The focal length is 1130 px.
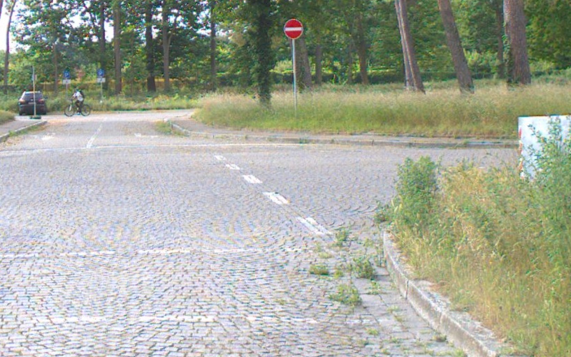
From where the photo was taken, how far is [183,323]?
736 cm

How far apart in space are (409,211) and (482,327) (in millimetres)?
3520

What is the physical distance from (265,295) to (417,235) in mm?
1806

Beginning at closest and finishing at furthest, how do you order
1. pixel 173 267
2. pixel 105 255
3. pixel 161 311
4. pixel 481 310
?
pixel 481 310
pixel 161 311
pixel 173 267
pixel 105 255

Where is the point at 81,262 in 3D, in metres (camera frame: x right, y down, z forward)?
(-1.80, 0.72, 9.94)

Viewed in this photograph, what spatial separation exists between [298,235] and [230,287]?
2.94m

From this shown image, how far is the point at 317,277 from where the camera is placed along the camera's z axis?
9307mm

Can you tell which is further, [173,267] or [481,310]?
[173,267]

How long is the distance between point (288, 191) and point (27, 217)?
426 cm

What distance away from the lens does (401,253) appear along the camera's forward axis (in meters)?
9.62

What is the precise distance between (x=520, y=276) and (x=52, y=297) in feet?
10.8

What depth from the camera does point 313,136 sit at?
1273 inches

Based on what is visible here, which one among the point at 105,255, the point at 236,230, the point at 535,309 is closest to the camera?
the point at 535,309

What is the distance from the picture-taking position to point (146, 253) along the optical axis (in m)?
10.3

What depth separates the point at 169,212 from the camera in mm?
13647

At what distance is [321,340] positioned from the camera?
704 centimetres

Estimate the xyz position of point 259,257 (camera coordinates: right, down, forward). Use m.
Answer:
(-0.23, 0.67, 10.21)

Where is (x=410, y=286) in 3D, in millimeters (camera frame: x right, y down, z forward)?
(910, 752, 8600)

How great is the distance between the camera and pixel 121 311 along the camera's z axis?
7.70 metres

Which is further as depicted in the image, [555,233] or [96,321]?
[96,321]

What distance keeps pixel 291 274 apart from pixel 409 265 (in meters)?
0.99

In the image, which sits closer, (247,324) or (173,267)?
(247,324)

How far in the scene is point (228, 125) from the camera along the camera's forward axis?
130 ft
